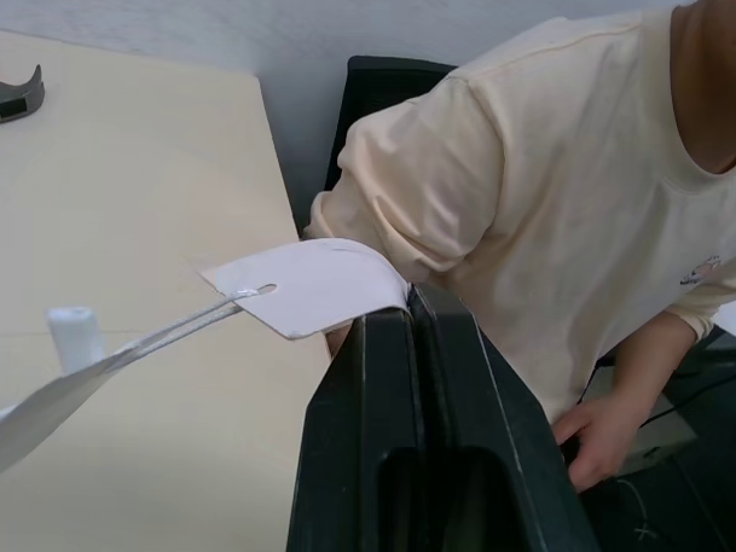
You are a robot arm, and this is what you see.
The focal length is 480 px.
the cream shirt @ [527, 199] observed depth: 42 centimetres
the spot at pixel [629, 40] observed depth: 38 centimetres
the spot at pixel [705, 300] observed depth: 60 centimetres
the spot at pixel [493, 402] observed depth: 6 centimetres
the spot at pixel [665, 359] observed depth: 61 centimetres
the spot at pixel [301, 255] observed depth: 10 centimetres
